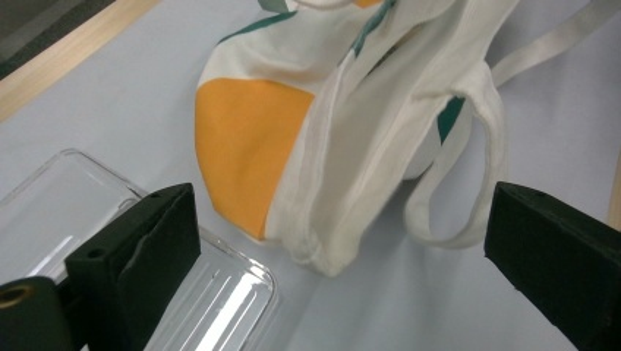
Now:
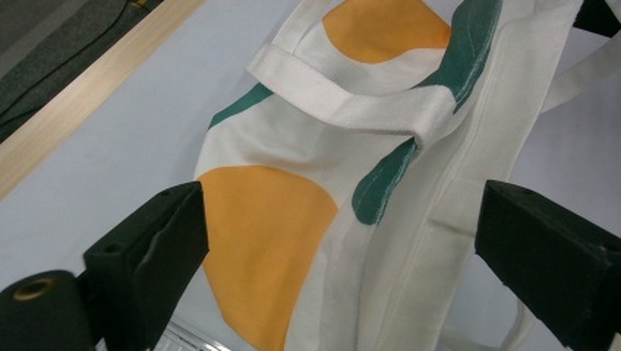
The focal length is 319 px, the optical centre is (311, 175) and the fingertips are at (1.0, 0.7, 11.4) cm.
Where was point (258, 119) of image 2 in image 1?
[263, 40]
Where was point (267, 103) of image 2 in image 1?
[273, 28]
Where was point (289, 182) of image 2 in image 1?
[287, 93]
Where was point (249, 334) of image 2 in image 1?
[236, 216]
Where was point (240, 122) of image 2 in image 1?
[246, 40]
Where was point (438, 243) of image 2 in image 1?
[418, 109]
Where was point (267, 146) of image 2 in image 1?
[269, 59]
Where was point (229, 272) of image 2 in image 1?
[222, 165]
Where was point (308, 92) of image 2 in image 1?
out of view
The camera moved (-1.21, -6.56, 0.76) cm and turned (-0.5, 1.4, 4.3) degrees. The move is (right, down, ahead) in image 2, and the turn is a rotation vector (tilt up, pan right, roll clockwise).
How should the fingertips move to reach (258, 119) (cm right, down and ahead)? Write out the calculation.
Match in image 1: (263, 40)
Lens distortion: small
Corrected for the turn = (263, 40) rotated by (0.5, -1.4, -4.3) degrees = (245, 40)
Disparity in y = 40 - 119 = -79 px
Pixels from centre = 40 - 175 = -135 px
Depth = (focal length × move down - pixels from centre × move ahead) / disparity = (319 × (-6.56) - (-135) × 0.76) / (-79) = (-2092.64 - (-102.6)) / (-79) = -1990.04 / (-79) = 25.2 cm
Right of the camera = (x - centre x) × depth / focal length = (258 - 311) × 25.2 / 319 = -4.2 cm
Down from the camera = (y - centre y) × depth / focal length = (119 - 175) × 25.2 / 319 = -4.4 cm
From the fingertips = (right, down, depth) - fingertips = (-4.2, -4.4, 25.2) - (1.0, 0.7, 11.4) = (-5.2, -5.1, 13.8) cm
Between the fingers? no
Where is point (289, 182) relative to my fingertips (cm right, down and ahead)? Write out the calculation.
Match in image 1: (287, 93)
Lens distortion: small
Corrected for the turn = (287, 93) rotated by (0.5, -1.4, -4.3) degrees = (273, 92)
Disparity in y = 92 - 182 = -90 px
Pixels from centre = 92 - 175 = -83 px
Depth = (focal length × move down - pixels from centre × move ahead) / disparity = (319 × (-6.56) - (-83) × 0.76) / (-90) = (-2092.64 - (-63.08)) / (-90) = -2029.56 / (-90) = 22.6 cm
Right of the camera = (x - centre x) × depth / focal length = (289 - 311) × 22.6 / 319 = -1.6 cm
Down from the camera = (y - centre y) × depth / focal length = (182 - 175) × 22.6 / 319 = 0.5 cm
From the fingertips = (right, down, depth) - fingertips = (-1.6, 0.5, 22.6) - (1.0, 0.7, 11.4) = (-2.6, -0.2, 11.2) cm
Between the fingers? no
